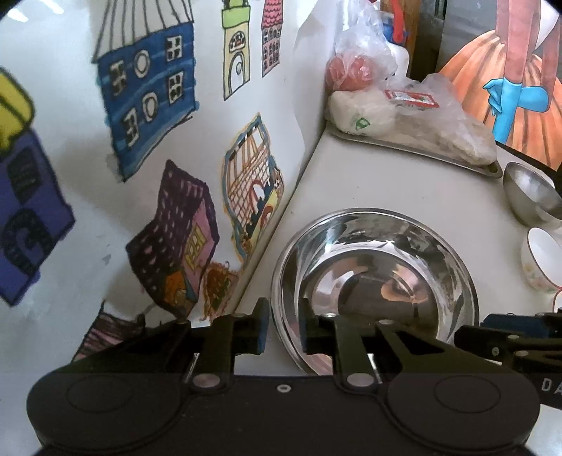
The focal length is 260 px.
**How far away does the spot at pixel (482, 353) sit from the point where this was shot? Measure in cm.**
10.4 cm.

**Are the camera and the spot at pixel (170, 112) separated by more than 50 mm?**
Yes.

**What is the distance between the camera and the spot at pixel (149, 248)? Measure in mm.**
88 mm.

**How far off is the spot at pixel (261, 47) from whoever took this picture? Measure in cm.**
13.0 cm.

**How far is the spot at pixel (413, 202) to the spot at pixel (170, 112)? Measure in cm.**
27.3 cm.

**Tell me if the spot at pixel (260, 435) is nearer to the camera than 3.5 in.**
Yes.

